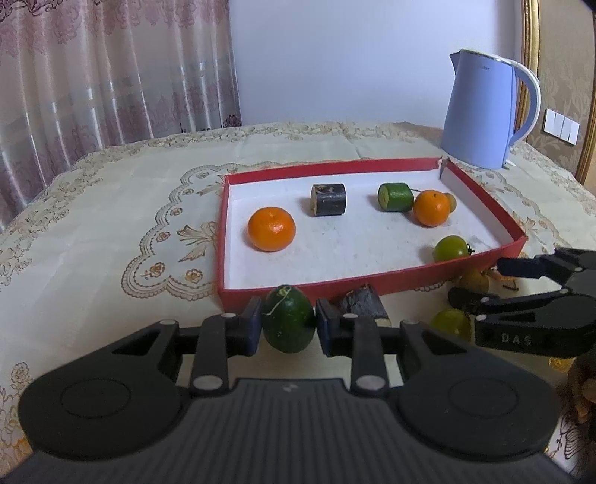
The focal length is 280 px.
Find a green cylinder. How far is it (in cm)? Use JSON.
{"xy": [395, 197], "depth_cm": 29.0}
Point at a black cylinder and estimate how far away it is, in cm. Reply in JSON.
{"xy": [329, 199], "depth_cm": 28.3}
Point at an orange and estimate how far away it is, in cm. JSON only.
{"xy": [271, 229], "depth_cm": 24.7}
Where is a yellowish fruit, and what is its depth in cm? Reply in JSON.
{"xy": [475, 279], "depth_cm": 19.4}
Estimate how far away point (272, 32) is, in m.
0.97
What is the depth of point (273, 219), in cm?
25.1
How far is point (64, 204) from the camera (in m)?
0.38
